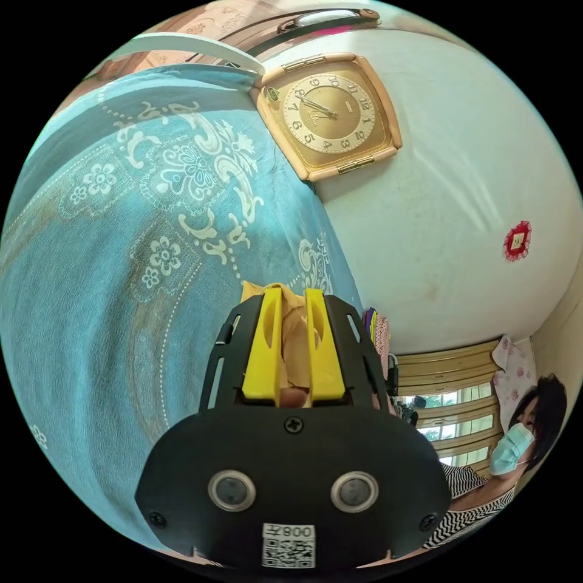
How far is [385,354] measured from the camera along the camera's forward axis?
941mm

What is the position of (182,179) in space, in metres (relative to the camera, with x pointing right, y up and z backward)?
(-0.144, 0.147, -0.157)

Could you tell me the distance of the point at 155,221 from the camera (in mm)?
133

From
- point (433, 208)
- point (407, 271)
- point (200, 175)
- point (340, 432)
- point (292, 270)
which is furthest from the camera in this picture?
point (407, 271)

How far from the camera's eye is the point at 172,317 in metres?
0.146

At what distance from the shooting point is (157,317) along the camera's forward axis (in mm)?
132

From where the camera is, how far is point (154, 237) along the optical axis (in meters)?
0.133

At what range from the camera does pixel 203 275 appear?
0.612 ft

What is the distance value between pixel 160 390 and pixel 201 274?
136mm

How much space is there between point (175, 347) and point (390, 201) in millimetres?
798

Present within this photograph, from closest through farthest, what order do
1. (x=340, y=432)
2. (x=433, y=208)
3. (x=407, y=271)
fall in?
(x=340, y=432) → (x=433, y=208) → (x=407, y=271)

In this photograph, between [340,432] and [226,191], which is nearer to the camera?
[340,432]

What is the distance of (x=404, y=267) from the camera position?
812mm

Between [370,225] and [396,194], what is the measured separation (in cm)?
18.4

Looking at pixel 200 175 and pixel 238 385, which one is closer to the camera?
pixel 238 385

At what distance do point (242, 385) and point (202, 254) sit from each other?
177 millimetres

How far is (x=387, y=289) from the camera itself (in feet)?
3.208

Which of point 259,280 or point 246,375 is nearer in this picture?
point 246,375

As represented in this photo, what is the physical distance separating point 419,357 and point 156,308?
2312mm

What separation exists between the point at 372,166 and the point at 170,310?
72.2 cm

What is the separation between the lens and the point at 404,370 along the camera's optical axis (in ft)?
5.357

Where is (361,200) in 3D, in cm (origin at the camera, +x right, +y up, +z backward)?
(26.9, 38.9, -60.1)

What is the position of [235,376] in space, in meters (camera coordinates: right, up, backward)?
(-0.026, -0.035, -0.066)
